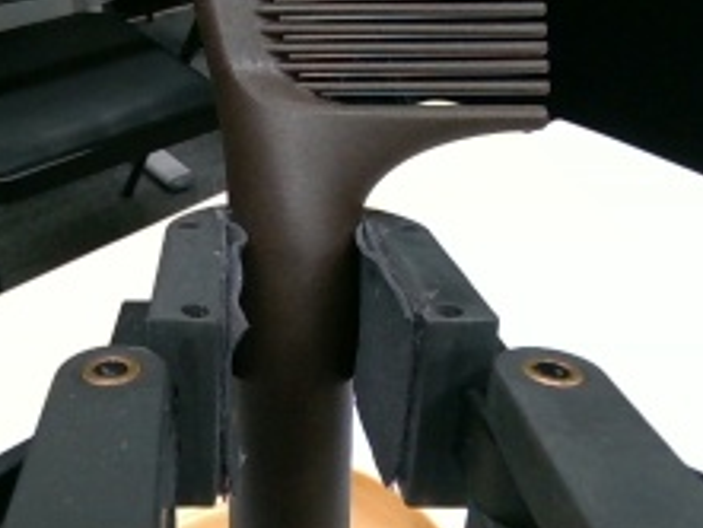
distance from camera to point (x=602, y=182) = 458 mm.
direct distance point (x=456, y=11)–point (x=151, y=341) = 64 mm.
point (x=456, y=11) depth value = 102 mm.
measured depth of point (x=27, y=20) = 1166 mm.
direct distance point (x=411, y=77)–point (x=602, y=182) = 384 mm.
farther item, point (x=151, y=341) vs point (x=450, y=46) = Point (x=450, y=46).
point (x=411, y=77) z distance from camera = 103 mm.
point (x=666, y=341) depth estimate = 350 mm.
